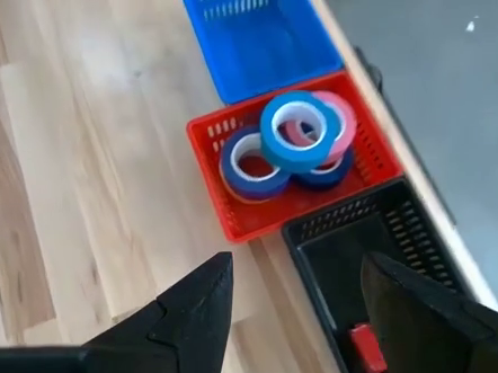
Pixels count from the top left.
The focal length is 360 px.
forward end effector travel left to the pink tape roll at (330, 97) = 9.3 inches
camera range to the dark blue tape roll at (320, 179) = 12.9 inches
Cam-frame end effector up/down to face the pink tape roll at (330, 97) = up
axial distance tip to the blue basket at (267, 46) = 13.3 inches
lateral move to align with the red basket at (250, 220) = 1.1 inches to the left
the red basket at (250, 220) ahead of fingertips along the tool axis = 8.5 inches
the blue basket at (267, 46) alignment move from the tool axis = 0.5 inches to the left, 3.0 inches up
lateral correction for the dark blue tape roll at (320, 179) = right
